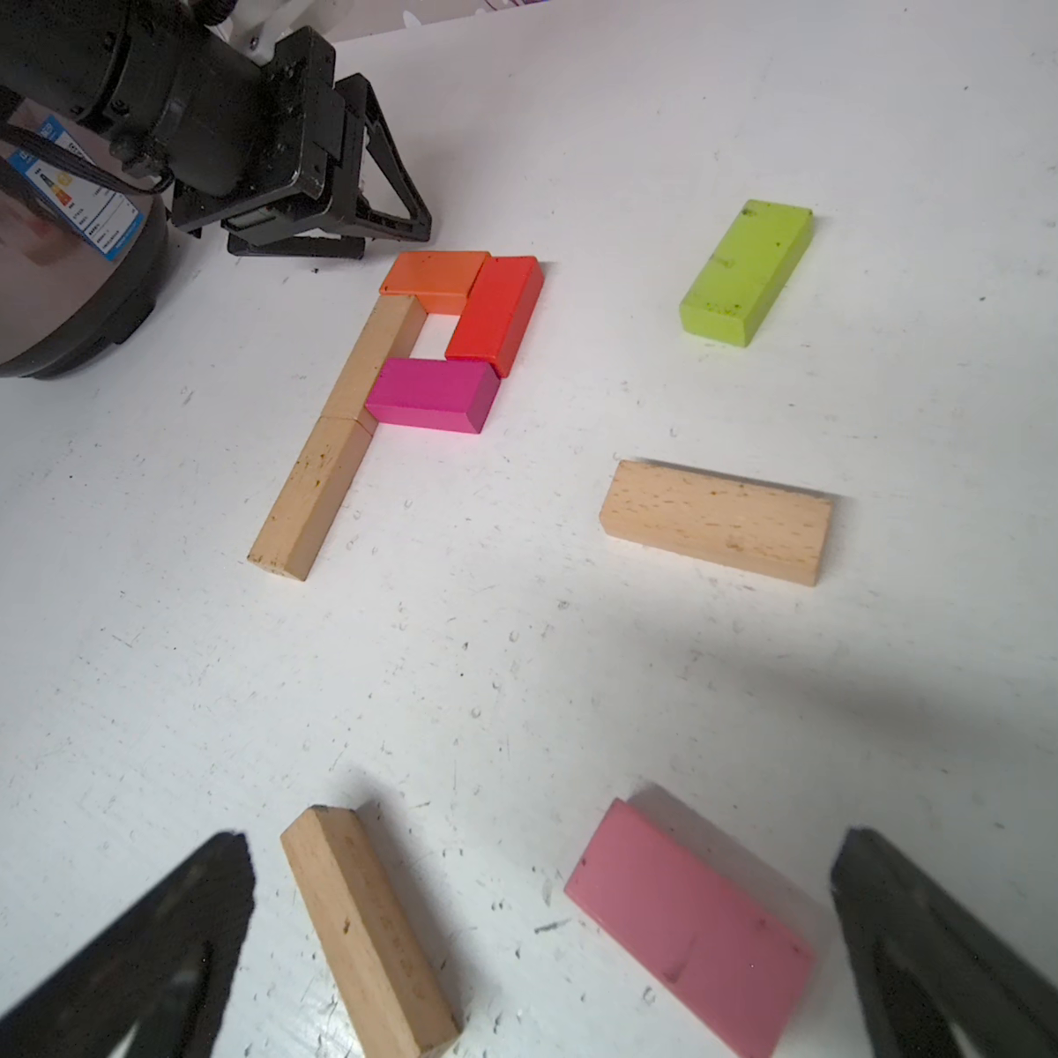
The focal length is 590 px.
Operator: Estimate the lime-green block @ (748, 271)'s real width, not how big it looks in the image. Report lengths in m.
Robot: 0.032 m
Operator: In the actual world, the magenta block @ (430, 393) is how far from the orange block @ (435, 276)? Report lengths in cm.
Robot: 7.6 cm
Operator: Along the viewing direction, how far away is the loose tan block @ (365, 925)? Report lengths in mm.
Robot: 175 mm
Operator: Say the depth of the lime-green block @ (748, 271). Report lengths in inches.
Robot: 9.6 in
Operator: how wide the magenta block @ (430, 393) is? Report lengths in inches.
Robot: 1.2 in
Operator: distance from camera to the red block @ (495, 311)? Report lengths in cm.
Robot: 28.6 cm
